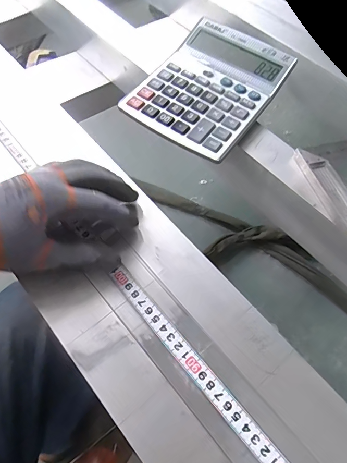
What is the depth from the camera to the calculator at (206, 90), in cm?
45.4
